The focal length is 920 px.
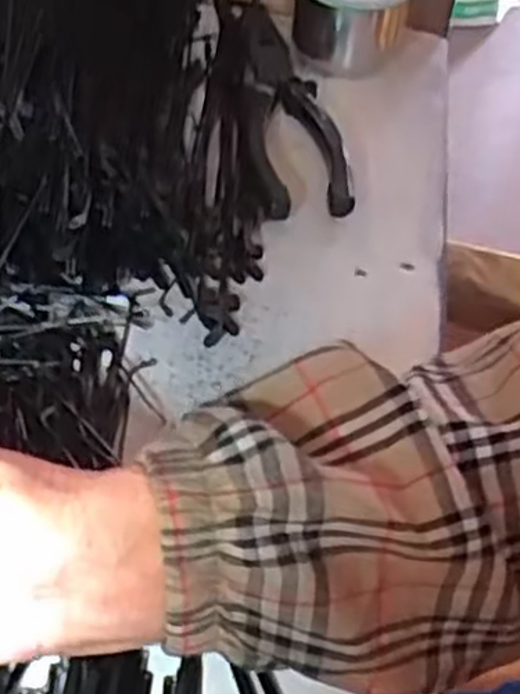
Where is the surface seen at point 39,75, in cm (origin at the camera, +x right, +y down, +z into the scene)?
(-10.1, -12.3, 44.0)

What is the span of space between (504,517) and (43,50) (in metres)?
0.308

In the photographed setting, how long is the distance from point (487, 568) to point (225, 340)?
0.173 m

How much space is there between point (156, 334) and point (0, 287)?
71 millimetres

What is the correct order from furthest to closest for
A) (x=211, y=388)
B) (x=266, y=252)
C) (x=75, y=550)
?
(x=266, y=252), (x=211, y=388), (x=75, y=550)

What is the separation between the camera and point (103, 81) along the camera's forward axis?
0.469m

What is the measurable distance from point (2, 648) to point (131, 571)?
47 millimetres

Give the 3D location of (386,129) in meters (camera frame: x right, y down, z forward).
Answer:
(0.071, -0.120, 0.533)

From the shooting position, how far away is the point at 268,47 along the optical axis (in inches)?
21.79

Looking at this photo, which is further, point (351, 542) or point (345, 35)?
point (345, 35)

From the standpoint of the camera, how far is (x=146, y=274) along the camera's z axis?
0.433m

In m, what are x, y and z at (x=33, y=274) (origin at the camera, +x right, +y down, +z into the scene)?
(-0.103, -0.032, 0.429)

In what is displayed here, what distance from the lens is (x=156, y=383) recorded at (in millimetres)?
399

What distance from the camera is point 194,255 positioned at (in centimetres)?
44.6

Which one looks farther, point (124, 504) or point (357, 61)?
point (357, 61)

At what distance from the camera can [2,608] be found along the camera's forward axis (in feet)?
0.855

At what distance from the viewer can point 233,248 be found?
1.479 ft

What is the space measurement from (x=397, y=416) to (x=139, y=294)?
0.181 meters

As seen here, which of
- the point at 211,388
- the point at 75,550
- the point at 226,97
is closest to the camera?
the point at 75,550

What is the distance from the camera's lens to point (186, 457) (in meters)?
0.276

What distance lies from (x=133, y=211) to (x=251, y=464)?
0.191 meters

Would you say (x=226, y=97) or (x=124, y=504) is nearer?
(x=124, y=504)

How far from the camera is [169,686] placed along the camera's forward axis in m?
0.305
